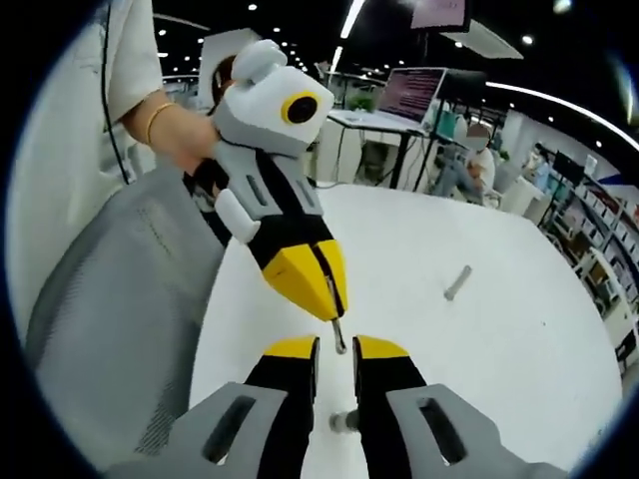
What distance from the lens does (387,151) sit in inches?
89.71

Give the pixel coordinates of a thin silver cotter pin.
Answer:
(338,330)

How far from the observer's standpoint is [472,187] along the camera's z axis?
1676 mm

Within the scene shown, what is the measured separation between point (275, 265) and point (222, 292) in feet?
0.592

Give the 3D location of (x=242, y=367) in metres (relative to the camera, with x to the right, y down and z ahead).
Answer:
(-0.090, 0.127, 0.175)

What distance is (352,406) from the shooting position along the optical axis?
0.522ft

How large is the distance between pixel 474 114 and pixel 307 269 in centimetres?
596.9

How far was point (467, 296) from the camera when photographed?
0.286 meters

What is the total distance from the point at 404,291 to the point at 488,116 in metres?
6.048

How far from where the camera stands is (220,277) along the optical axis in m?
0.259

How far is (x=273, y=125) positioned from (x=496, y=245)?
1.874ft

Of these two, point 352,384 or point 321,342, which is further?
point 321,342

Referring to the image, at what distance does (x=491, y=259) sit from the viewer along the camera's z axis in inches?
14.82

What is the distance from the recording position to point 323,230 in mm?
144

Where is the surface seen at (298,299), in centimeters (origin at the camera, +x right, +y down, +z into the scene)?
(-1.8, 3.1, 11.2)

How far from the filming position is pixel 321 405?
0.517ft

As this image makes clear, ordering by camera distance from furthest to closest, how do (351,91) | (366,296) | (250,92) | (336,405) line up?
(351,91), (366,296), (336,405), (250,92)

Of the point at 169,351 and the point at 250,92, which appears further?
the point at 169,351
